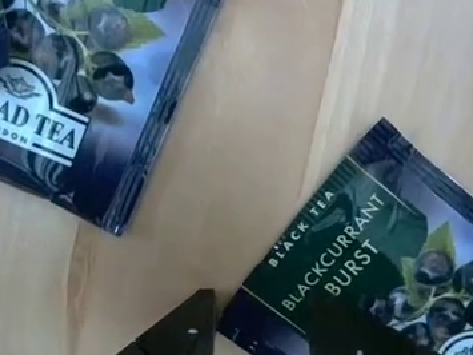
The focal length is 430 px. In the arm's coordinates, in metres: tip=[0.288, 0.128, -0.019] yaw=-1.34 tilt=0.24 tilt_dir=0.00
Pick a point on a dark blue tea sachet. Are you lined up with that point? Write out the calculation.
Dark blue tea sachet: at (421, 294)
Where the gripper would land: (264, 306)
Offset right in the picture ~ 0.033 m
Offset up in the picture ~ 0.007 m
Picture right, in the arm's axes = (cos(yaw), sin(yaw)) = (cos(-1.34), sin(-1.34)) = (0.229, -0.973)
Picture up, in the arm's axes = (-sin(yaw), cos(yaw)) = (0.973, 0.229)
Move = offset right * picture right + offset up * picture up = 0.033 * (0.229, -0.973) + 0.007 * (0.973, 0.229) = (0.014, -0.031) m
New position = tip + move = (0.288, 0.128) + (0.014, -0.031) = (0.302, 0.097) m
Length of the move = sqrt(0.014**2 + (-0.031)**2) = 0.034 m
Lined up (within 0.02 m)? 0.034 >= 0.02, so no
